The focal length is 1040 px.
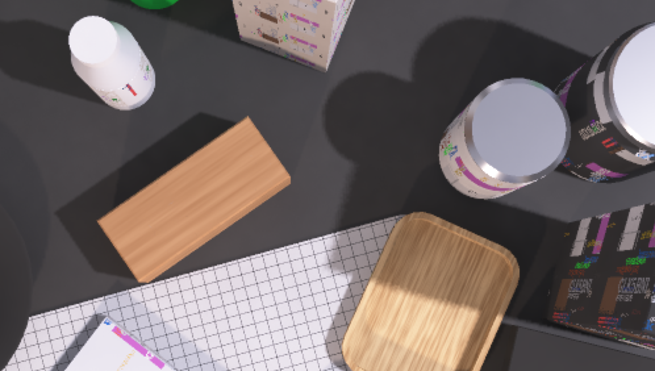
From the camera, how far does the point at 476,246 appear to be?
762 mm

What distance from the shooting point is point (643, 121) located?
0.63m

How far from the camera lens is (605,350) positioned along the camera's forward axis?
0.74 meters

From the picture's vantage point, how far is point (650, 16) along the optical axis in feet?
2.58

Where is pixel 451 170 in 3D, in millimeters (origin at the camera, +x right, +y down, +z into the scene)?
(86, -10, 733)

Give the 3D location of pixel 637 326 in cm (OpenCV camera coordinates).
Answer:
(16.2, 7.4, 55.3)

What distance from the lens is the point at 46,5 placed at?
0.77 meters

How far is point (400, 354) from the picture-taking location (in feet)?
2.47

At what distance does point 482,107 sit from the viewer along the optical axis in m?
0.65

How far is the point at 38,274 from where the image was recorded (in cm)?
75.4

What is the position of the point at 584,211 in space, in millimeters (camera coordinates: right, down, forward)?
(187, 19, 772)

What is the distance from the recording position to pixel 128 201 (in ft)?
2.33
